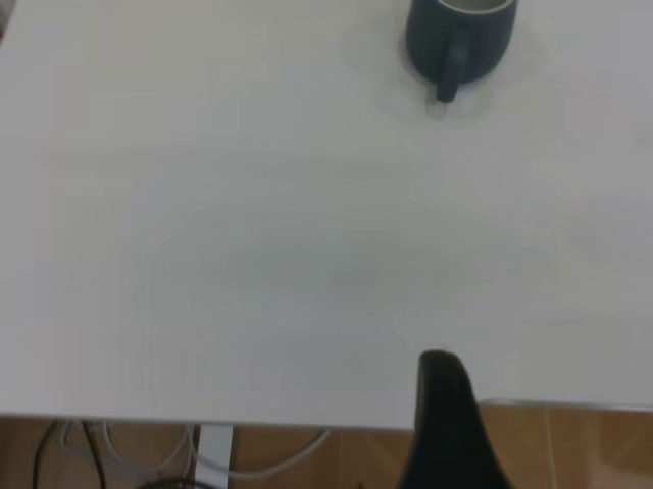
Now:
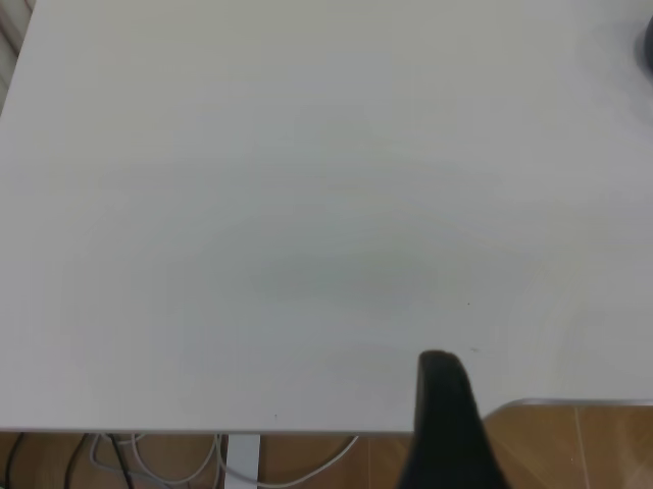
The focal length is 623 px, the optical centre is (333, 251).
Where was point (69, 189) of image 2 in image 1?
[48, 173]
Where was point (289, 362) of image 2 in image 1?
[265, 355]
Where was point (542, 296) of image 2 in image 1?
[518, 298]
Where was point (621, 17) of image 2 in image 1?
[608, 25]
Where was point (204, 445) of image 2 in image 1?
[176, 434]
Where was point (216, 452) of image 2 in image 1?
[188, 441]
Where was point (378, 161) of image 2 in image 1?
[361, 157]
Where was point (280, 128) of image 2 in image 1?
[265, 120]
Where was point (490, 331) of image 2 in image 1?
[465, 331]
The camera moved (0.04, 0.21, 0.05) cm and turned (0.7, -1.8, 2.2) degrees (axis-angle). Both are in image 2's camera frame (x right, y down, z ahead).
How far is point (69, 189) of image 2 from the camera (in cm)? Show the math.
Match in image 1: (48, 173)
Lens distortion: small
Without the rotation = (48, 173) rotated by (-0.7, 1.8, -2.2) degrees = (69, 192)
Parallax in y = 192 - 189 = 3 px, too small to triangulate
Depth ≈ 52.6 cm
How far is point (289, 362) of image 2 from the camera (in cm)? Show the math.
Match in image 1: (265, 355)
Lens distortion: small
Without the rotation = (265, 355) rotated by (-0.7, 1.8, -2.2) degrees = (289, 365)
Parallax in y = 365 - 362 = 3 px, too small to triangulate
Depth ≈ 45.8 cm
